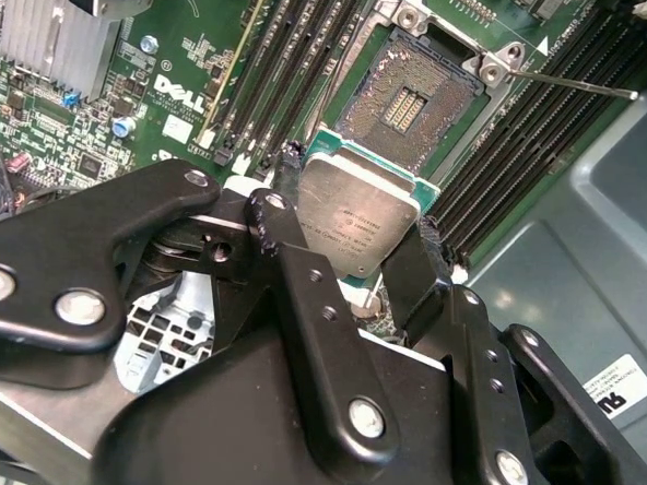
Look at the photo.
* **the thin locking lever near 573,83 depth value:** 0.156 m
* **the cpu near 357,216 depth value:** 0.146 m
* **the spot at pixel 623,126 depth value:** 0.208 m
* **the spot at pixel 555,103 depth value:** 0.204 m
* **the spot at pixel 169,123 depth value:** 0.222 m
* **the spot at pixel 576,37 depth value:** 0.188 m
